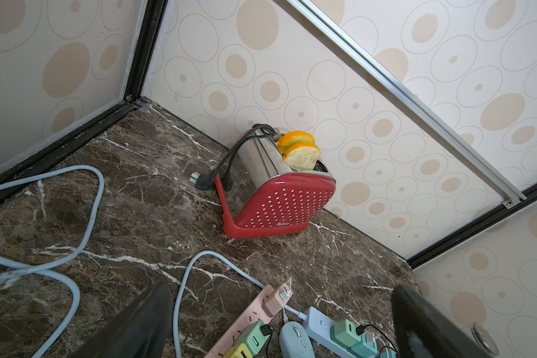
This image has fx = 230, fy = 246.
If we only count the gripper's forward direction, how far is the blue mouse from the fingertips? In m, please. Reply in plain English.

Counting only the direction the gripper points, the blue mouse is ahead of the jaw tips by 0.161m.

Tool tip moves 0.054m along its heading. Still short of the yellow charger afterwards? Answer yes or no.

yes

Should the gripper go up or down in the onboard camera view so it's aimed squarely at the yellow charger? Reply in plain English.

For the fingers to point right at the yellow charger, the wrist-cam view says move down.

